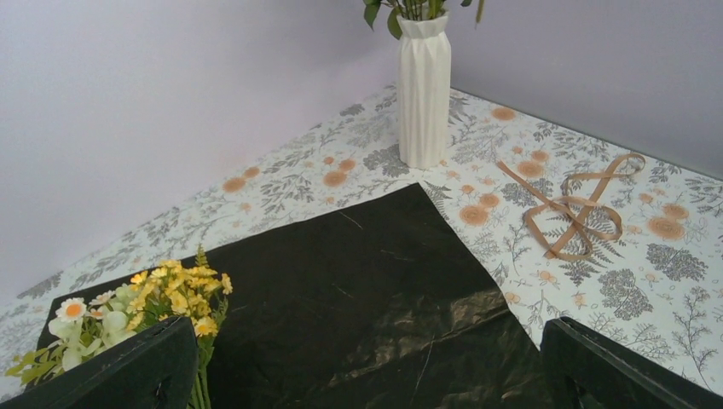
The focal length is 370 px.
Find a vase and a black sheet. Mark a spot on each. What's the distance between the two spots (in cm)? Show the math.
Vase: at (425, 50), depth ≈ 49.5 cm
Black sheet: at (373, 324), depth ≈ 43.4 cm
Gap across the image ≈ 35.5 cm
Depth gap = 49.5 - 43.4 = 6.1 cm
Total distance = √(gap across the image² + depth gap²) = √(35.5² + 6.1²) = 36.0 cm
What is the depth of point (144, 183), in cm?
57.8
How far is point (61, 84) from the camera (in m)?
0.453
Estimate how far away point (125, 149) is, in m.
0.537
